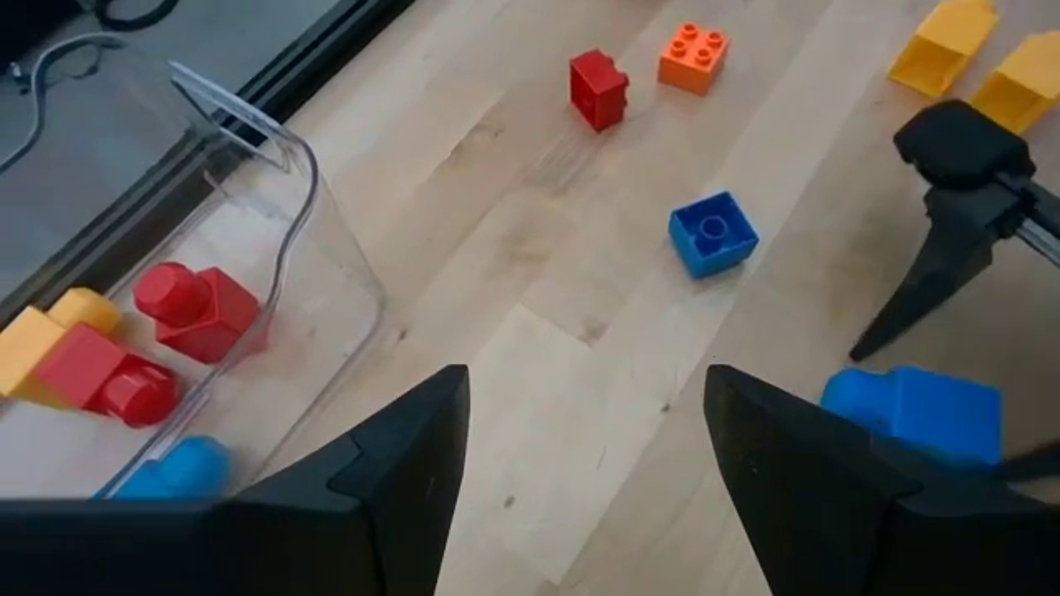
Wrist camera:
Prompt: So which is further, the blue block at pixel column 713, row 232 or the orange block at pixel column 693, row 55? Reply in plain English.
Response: Checking the blue block at pixel column 713, row 232 against the orange block at pixel column 693, row 55, the farther from the camera turns out to be the orange block.

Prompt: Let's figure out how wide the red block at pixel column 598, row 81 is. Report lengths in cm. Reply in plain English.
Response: The red block at pixel column 598, row 81 is roughly 4.3 centimeters across.

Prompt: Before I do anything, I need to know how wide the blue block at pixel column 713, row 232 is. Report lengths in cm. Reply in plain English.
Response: The real width of the blue block at pixel column 713, row 232 is roughly 3.6 centimeters.

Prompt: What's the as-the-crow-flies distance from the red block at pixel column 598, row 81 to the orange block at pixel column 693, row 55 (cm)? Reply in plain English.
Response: The distance separating the red block at pixel column 598, row 81 and the orange block at pixel column 693, row 55 is roughly 6.6 centimeters.

